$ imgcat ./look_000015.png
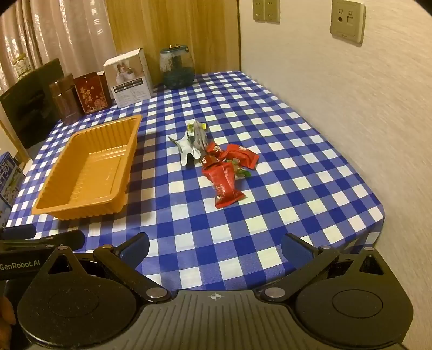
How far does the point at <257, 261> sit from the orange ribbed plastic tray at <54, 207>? Approximately 348 millimetres.
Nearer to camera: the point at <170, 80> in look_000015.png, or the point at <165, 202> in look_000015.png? The nearer one is the point at <165, 202> in look_000015.png.
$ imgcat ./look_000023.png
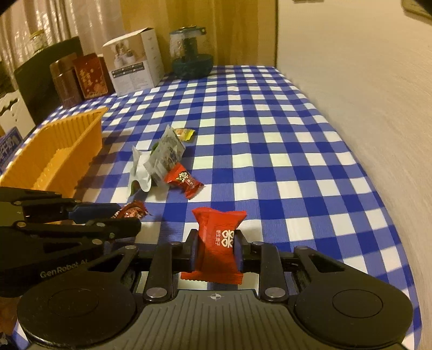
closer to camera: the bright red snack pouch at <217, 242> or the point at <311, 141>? the bright red snack pouch at <217, 242>
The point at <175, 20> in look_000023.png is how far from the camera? 474 millimetres or so.
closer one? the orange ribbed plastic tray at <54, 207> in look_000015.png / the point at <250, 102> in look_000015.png Looks like the orange ribbed plastic tray at <54, 207> in look_000015.png.
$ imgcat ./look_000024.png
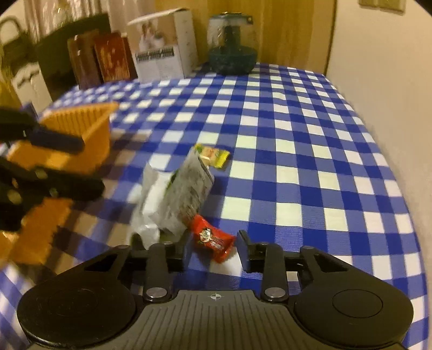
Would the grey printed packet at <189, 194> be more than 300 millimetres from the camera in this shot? No.
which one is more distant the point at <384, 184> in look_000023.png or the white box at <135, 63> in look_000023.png The white box at <135, 63> in look_000023.png lies farther out.
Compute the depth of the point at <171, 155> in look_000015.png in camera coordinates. About 427 millimetres.
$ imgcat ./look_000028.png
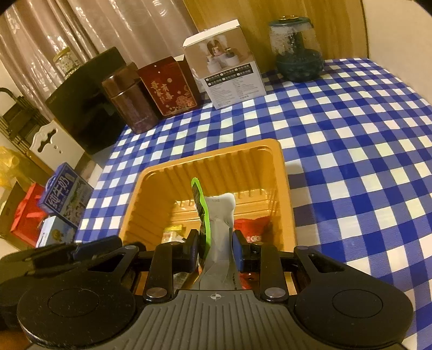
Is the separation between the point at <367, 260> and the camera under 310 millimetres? Yes.
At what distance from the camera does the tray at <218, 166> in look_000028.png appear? 277 millimetres.
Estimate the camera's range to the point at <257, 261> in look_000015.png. Approximately 258 millimetres.
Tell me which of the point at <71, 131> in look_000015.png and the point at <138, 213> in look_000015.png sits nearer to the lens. The closer one is the point at <138, 213> in look_000015.png.
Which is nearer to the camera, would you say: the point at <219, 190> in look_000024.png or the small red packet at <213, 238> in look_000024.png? The nearer one is the small red packet at <213, 238> in look_000024.png.
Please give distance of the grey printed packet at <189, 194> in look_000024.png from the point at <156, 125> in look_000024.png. I get 193 millimetres.
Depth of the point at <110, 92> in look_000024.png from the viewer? I'd say 453 millimetres.
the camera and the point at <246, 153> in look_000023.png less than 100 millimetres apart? No.
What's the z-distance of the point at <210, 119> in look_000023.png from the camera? I'd estimate 366 millimetres.
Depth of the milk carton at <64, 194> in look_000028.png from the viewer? Estimated at 699 millimetres.
